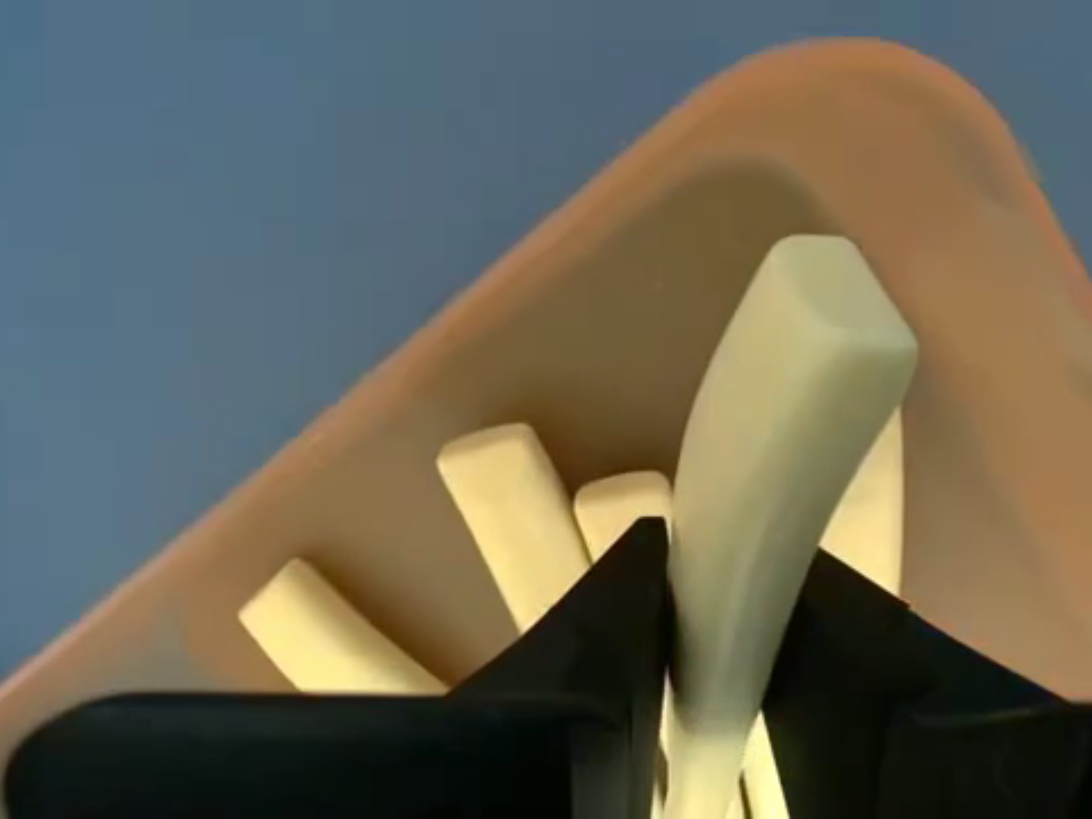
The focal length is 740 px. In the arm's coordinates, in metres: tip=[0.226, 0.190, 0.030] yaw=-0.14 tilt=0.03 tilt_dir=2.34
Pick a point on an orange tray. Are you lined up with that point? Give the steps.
Orange tray: at (1072, 569)
Where the gripper would land: (700, 545)
Error right in the image: about 0.078 m
Error up in the image: about -0.025 m
Image right, in the arm's axes = (cos(yaw), sin(yaw)) = (cos(-0.14), sin(-0.14)) = (0.990, -0.140)
Image up, in the arm's axes = (-sin(yaw), cos(yaw)) = (0.140, 0.990)
Move = error right * image right + error up * image up = 0.078 * (0.990, -0.140) + (-0.025) * (0.140, 0.990) = (0.074, -0.036) m
New position = tip + move = (0.226, 0.190) + (0.074, -0.036) = (0.300, 0.154) m
Distance to move = sqrt(0.074^2 + (-0.036)^2) = 0.082 m
Lined up (within 0.02 m)? 0.082 >= 0.02, so no
